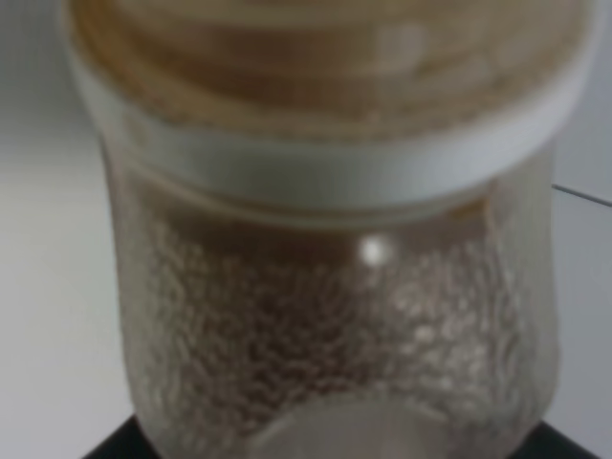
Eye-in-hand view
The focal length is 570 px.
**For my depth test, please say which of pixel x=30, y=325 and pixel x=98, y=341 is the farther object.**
pixel x=98, y=341

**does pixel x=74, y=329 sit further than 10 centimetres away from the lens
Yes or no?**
Yes

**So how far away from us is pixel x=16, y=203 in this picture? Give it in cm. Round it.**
18

